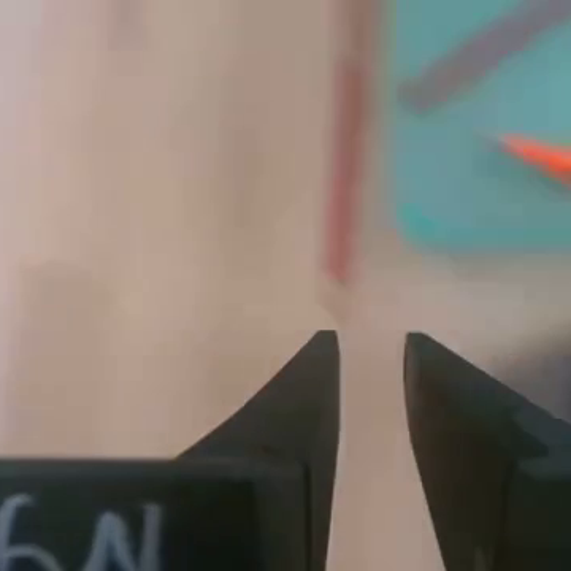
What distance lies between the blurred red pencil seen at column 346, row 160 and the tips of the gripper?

6.1 in

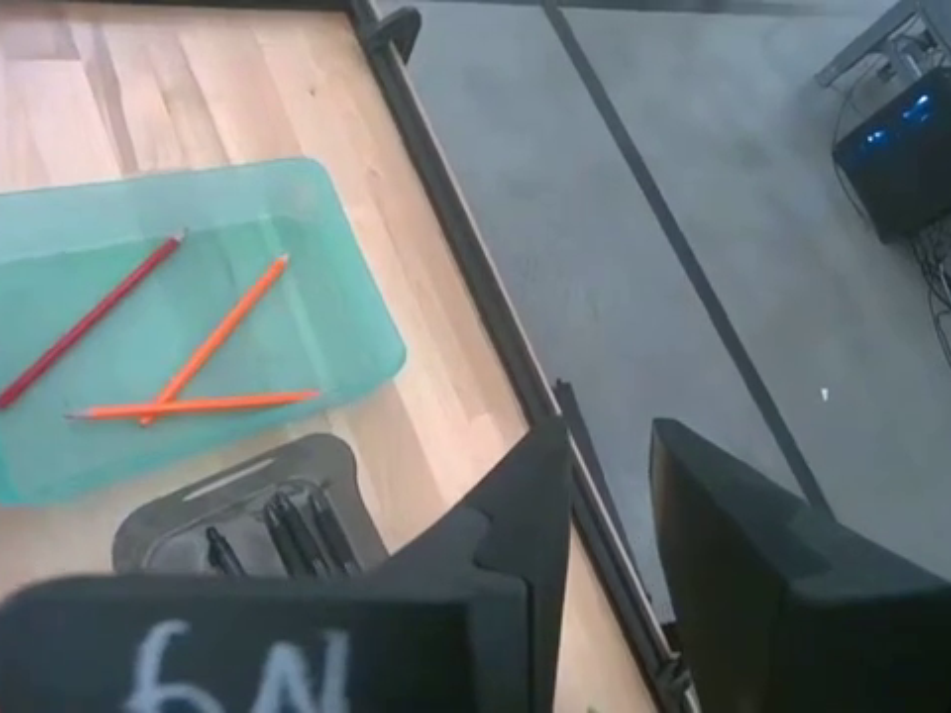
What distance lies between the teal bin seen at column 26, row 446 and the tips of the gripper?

17.4 in

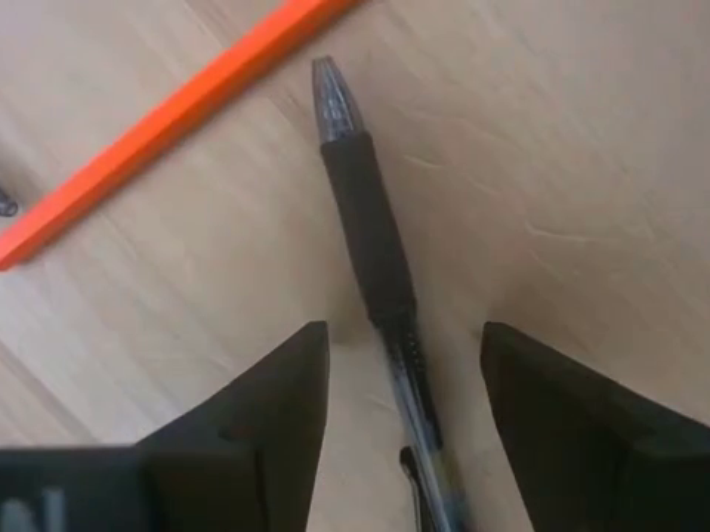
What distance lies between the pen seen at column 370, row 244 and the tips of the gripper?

1.1 in

